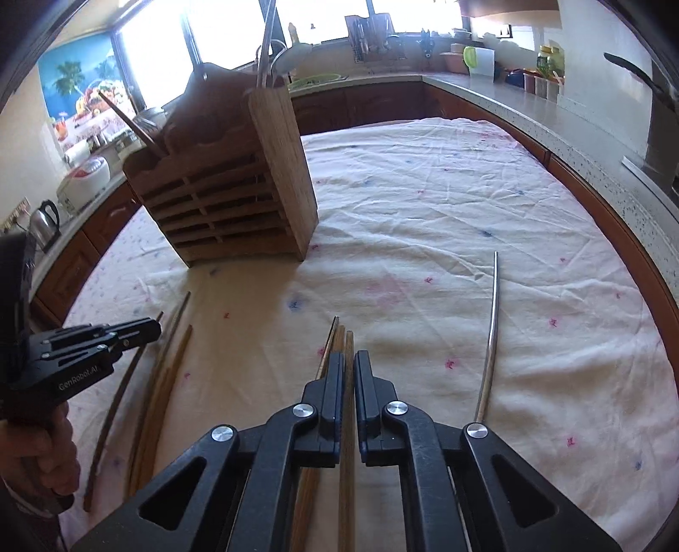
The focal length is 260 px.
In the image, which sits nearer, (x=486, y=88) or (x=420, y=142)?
(x=420, y=142)

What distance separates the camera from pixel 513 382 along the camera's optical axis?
11.1 cm

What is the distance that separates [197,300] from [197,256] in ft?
0.16

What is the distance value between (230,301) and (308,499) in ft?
0.48

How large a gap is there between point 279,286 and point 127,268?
264 mm

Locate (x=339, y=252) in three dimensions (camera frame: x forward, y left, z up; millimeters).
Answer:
(198, 4, 29)

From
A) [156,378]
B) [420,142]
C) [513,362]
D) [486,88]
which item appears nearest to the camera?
[513,362]

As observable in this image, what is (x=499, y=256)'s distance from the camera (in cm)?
16.7

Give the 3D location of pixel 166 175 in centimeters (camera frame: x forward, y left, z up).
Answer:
(14.8, 13.3, 8.6)

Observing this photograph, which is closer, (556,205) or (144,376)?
(144,376)

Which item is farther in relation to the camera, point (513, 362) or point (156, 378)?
point (156, 378)

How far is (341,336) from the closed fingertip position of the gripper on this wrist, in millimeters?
23

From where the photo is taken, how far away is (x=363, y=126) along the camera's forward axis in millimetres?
399

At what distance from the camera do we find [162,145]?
16.5 centimetres

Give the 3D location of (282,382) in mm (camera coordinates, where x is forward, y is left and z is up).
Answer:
(139, 35, -52)

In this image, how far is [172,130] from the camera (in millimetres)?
124

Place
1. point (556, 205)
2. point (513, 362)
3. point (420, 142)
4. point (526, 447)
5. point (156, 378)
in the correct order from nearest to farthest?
point (526, 447)
point (513, 362)
point (156, 378)
point (556, 205)
point (420, 142)

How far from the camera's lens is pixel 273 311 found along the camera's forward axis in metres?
0.17

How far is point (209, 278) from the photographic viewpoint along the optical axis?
21.0 centimetres

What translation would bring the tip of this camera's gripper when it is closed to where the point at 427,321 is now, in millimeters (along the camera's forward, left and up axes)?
(18, -48, 19)

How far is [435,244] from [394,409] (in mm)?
142

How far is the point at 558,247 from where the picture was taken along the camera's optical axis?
160 mm

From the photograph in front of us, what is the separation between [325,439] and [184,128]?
0.19 meters

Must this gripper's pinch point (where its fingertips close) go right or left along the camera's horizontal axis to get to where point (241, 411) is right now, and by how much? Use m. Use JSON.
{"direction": "left", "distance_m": 0.061}

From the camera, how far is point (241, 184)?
0.502ft

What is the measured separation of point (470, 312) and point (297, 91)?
1169 mm

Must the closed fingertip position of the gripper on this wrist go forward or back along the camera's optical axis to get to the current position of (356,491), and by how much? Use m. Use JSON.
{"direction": "back", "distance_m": 0.035}
